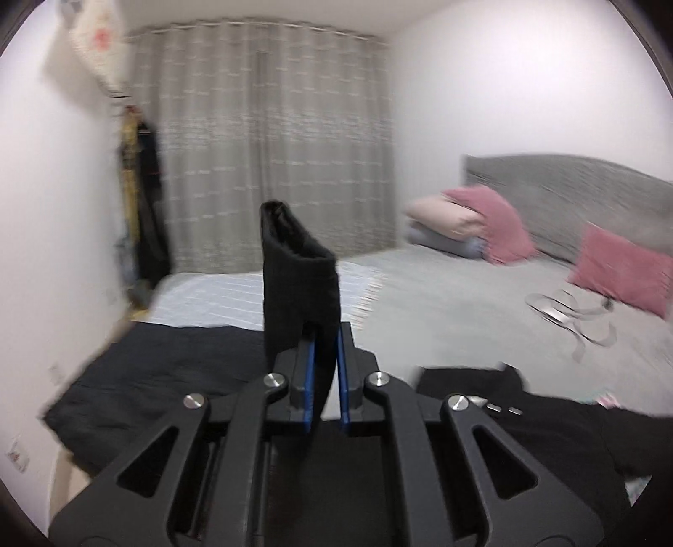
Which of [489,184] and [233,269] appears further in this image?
[233,269]

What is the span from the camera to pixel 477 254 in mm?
1279

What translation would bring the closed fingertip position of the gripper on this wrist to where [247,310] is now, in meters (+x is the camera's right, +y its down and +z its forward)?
(-0.273, 0.117, 0.744)

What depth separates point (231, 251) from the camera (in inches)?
81.39

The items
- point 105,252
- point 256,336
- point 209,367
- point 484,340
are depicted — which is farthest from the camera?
point 105,252

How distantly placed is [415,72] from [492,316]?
2404 millimetres

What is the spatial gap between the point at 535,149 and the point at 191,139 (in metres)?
2.538

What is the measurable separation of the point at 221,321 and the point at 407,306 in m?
0.624

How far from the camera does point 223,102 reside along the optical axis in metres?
1.734

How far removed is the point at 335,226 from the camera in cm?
233.9

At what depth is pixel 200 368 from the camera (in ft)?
1.081

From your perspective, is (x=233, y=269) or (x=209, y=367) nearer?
(x=209, y=367)

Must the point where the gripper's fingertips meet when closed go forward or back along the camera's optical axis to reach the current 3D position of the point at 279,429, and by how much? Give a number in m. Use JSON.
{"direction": "back", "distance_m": 0.064}

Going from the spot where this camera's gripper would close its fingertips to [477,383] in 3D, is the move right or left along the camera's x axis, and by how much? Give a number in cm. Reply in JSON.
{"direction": "right", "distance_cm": 30.7}

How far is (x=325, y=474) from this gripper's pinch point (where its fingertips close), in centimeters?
28.9

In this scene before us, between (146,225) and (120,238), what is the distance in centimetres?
28.2

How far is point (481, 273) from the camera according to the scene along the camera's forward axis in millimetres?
1106

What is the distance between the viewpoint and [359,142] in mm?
2226

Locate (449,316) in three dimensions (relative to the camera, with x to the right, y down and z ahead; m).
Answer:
(0.396, 0.158, 0.758)

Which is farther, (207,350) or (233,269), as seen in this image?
(233,269)

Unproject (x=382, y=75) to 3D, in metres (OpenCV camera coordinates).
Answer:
(0.598, -2.009, 2.150)

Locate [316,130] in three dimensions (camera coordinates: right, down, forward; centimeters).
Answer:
(-8.2, -119.1, 206.2)

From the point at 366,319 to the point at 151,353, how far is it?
61.7 centimetres

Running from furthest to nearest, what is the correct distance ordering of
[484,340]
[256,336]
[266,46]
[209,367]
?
[266,46] → [484,340] → [256,336] → [209,367]

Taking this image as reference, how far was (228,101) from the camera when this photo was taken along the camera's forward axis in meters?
1.743

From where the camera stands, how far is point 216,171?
1.872m

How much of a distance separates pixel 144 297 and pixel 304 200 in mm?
1591
